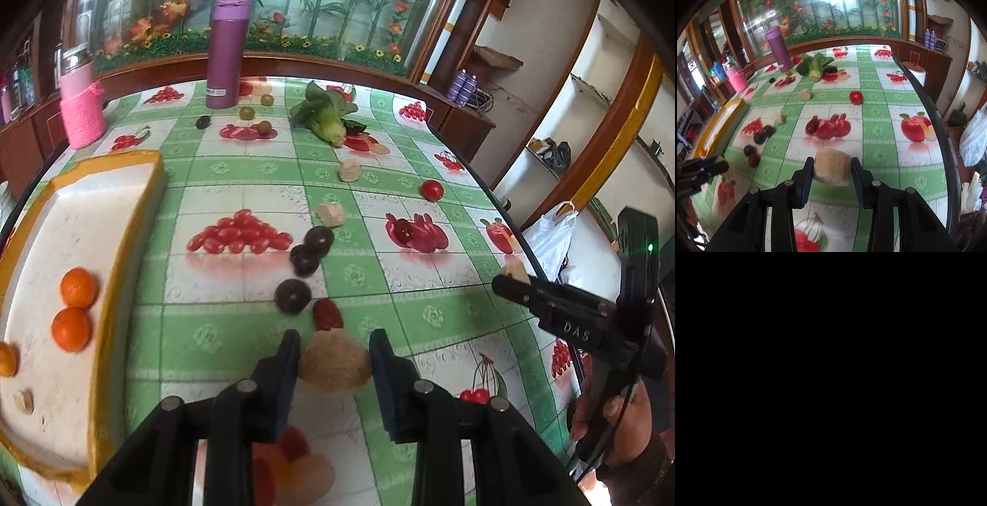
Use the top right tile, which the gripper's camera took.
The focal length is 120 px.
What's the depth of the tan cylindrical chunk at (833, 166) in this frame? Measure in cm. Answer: 10.1 cm
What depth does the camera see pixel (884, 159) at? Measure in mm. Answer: 168 mm
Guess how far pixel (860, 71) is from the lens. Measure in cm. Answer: 34.8 cm
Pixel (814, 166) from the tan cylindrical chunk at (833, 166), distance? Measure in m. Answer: 0.018 m
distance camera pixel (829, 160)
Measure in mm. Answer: 102 mm
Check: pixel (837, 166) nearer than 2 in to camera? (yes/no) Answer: no
